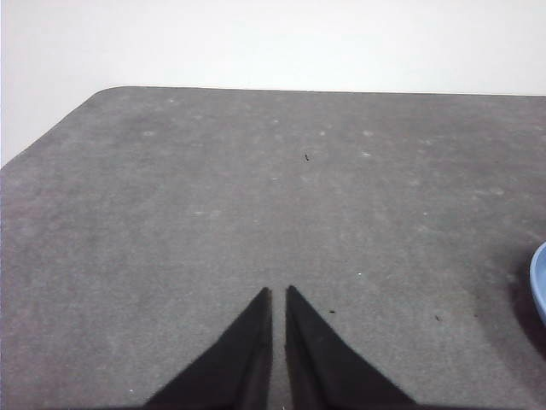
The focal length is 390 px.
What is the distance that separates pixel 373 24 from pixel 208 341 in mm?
598

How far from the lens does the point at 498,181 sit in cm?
44.3

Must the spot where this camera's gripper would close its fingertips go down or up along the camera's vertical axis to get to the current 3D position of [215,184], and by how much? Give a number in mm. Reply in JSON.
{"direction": "up", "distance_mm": 53}

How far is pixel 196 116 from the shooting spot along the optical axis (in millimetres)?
588

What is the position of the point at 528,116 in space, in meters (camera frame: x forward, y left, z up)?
(0.633, -0.405, 0.144)

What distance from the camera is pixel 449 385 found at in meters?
0.23

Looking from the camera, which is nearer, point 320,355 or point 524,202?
point 320,355

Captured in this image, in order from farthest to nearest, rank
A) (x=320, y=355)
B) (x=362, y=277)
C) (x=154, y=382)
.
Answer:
(x=362, y=277), (x=154, y=382), (x=320, y=355)

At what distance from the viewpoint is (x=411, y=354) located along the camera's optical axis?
0.25 meters

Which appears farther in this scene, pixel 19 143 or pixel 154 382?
pixel 19 143

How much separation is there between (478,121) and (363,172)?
273 millimetres

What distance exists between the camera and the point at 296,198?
0.40 m

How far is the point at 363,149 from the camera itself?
50.7cm

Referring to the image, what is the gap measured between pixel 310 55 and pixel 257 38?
9.7 cm

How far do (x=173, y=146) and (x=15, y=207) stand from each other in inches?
7.36

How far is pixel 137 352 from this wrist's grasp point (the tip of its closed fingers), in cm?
16.0

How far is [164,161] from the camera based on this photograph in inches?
18.02

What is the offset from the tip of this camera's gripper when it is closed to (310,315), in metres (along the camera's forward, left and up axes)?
(-0.022, -0.007, 0.001)

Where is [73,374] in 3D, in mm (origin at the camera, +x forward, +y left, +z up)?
(227, 120, -99)

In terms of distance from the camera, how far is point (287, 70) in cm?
69.0

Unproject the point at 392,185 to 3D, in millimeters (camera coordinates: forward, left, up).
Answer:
(428, -124, 22)

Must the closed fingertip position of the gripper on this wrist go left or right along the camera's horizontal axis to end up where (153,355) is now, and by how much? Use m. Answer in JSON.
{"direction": "left", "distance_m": 0.079}

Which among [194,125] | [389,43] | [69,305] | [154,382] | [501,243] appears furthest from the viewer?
[389,43]

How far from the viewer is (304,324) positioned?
0.314ft

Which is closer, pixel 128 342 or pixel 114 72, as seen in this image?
pixel 128 342

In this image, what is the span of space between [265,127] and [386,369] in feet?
1.30

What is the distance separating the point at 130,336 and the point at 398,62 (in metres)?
0.63
